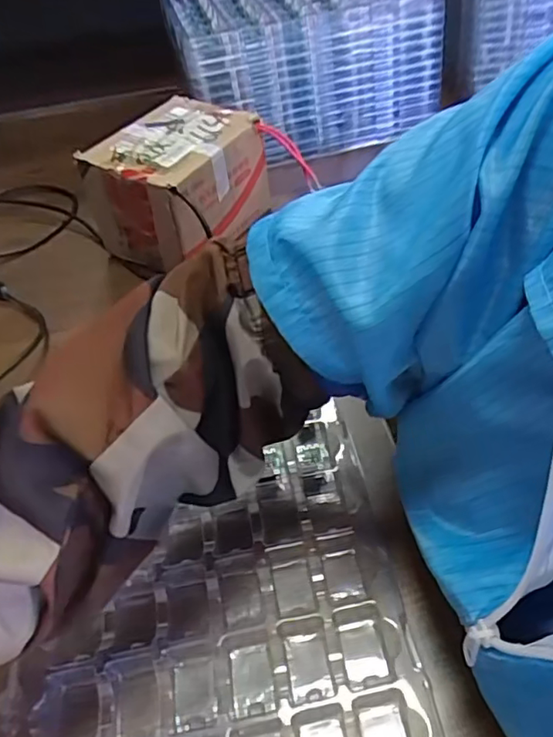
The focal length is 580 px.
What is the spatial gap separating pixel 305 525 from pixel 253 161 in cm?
37.4

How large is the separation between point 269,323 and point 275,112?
1.536 ft

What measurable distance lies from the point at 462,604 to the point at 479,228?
155 millimetres

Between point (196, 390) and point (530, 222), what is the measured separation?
0.154 metres

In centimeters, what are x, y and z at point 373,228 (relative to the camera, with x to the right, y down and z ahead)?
(4.0, -5.6, 24.2)

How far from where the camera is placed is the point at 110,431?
24.1 cm

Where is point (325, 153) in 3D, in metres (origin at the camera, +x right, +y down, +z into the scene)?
(0.058, -0.245, 0.706)

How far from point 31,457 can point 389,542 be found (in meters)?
0.209

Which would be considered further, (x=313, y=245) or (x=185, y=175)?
(x=185, y=175)

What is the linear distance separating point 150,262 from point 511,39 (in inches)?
18.62

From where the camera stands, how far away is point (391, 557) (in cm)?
33.5

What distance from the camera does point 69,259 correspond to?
59.3 centimetres

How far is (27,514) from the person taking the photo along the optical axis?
23.1 cm

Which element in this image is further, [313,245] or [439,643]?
[439,643]

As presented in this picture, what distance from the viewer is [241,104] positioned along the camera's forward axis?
0.646 meters

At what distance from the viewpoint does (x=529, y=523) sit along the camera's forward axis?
23.3 cm

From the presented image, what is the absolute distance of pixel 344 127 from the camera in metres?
0.695

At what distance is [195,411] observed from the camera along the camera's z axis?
0.885ft

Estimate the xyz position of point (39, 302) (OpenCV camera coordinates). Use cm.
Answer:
(-20.9, -5.5, 54.3)

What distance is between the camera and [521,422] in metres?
0.222

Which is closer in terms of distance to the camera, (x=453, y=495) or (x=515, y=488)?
(x=515, y=488)

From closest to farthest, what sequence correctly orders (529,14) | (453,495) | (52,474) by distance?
(52,474) → (453,495) → (529,14)

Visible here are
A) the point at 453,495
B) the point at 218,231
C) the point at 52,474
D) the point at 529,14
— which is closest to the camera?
the point at 52,474
